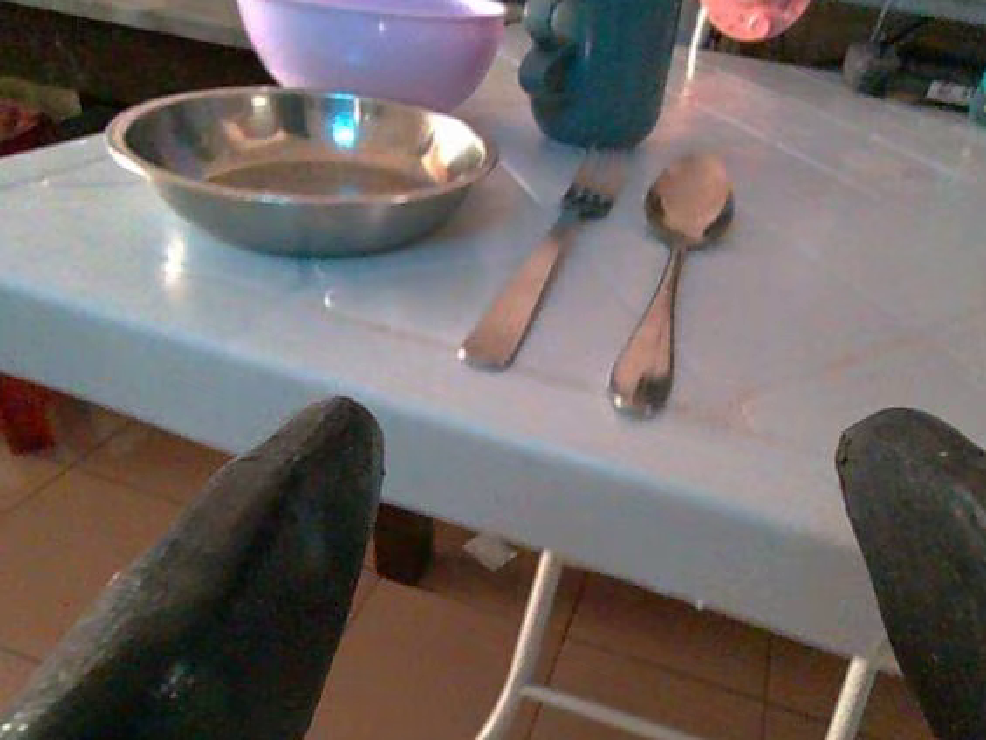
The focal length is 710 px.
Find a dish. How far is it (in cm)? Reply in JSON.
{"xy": [299, 161], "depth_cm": 30.4}
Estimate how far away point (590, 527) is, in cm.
17.1
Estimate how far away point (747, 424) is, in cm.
19.2
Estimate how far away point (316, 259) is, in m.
0.242
